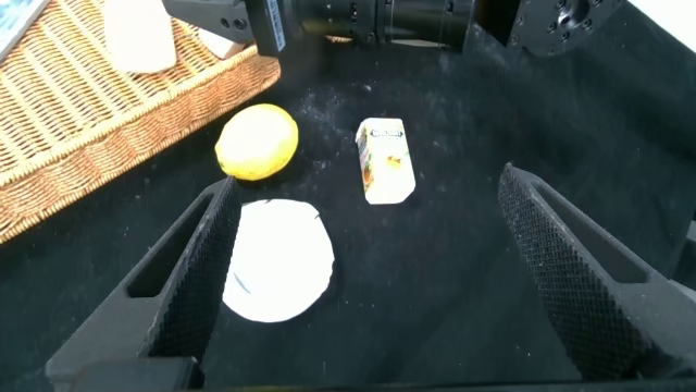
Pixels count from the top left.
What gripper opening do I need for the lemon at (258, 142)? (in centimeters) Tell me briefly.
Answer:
A grasp on the lemon at (258, 142) requires a jaw opening of about 8.0 cm.
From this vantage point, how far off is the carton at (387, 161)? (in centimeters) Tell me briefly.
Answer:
From where the picture was taken, the carton at (387, 161) is about 34.3 cm away.
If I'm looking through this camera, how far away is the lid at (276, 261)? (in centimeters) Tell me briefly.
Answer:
In this image, the depth of the lid at (276, 261) is roughly 30.1 cm.
